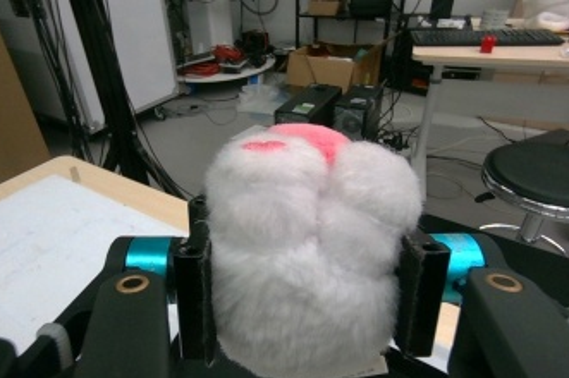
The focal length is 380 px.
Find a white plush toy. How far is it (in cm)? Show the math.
Location: (308, 258)
Edges: (212, 253), (399, 253)
Size in the image = 399 - 212 = 187 px
Actual size ≈ 4.3 cm
Depth = focal length · actual size / size in the image = 380 · 4.3 / 187 = 8.7 cm
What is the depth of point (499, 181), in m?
0.91
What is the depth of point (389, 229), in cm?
8.4
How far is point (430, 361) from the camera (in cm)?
33.2
